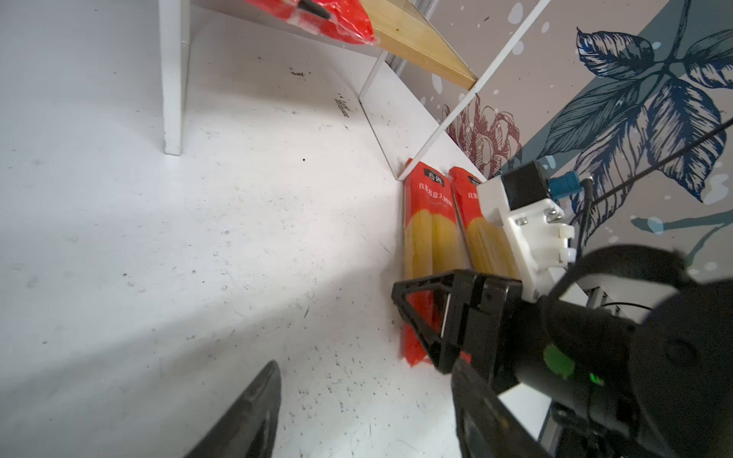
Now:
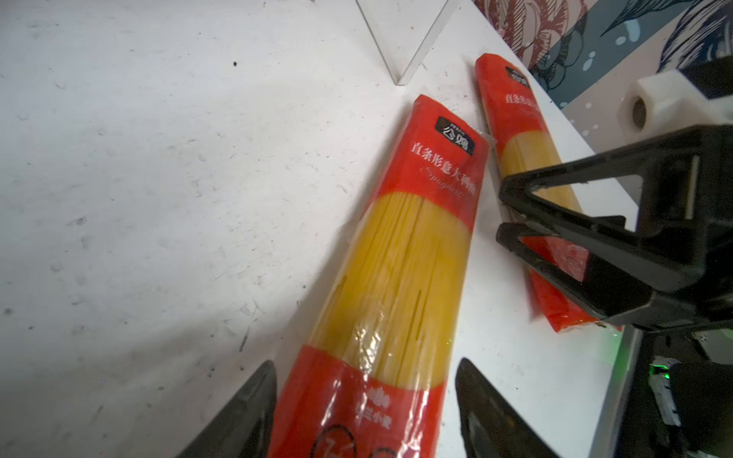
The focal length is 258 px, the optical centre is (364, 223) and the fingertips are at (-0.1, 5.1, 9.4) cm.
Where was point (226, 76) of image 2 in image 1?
[299, 166]
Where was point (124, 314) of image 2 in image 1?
[246, 284]
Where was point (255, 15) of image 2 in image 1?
[314, 134]
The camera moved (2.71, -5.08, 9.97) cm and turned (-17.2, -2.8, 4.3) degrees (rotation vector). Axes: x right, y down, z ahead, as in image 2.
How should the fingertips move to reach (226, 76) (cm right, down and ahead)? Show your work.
Match in image 1: (299, 166)
Lens distortion: small
Without the rotation = (299, 166) rotated by (17.2, 2.8, -4.3) degrees = (298, 83)
Shift in x = 298 - 226 = 72 px
Pixels from centre = 298 - 364 = -66 px
Depth = (focal length * move right - pixels from centre * move ahead) / shift = (258 * 2.71 - (-66) * 9.97) / 72 = (699.18 - (-658.02)) / 72 = 1357.2 / 72 = 18.9 cm
Right of the camera ~ -10.2 cm
Down from the camera ~ -10.1 cm
Offset = (right, down, depth) - fingertips = (-10.2, -10.1, 18.9) - (-0.1, 5.1, 9.4) = (-10.1, -15.2, 9.5) cm
Would the fingertips close on that exact spot? no
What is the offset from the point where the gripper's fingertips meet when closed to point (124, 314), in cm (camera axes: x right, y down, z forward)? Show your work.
Match in image 1: (246, 284)
Lens distortion: small
Without the rotation = (246, 284) rotated by (17.2, 2.8, -4.3) degrees = (266, 213)
Shift in x = 266 - 124 = 142 px
Pixels from centre = 266 - 364 = -98 px
Depth = (focal length * move right - pixels from centre * move ahead) / shift = (258 * 2.71 - (-98) * 9.97) / 142 = (699.18 - (-977.06)) / 142 = 1676.24 / 142 = 11.8 cm
Right of the camera ~ -11.1 cm
Down from the camera ~ 3.9 cm
Offset = (right, down, depth) - fingertips = (-11.1, 3.9, 11.8) - (-0.1, 5.1, 9.4) = (-11.0, -1.2, 2.4) cm
Would the fingertips close on that exact spot? no
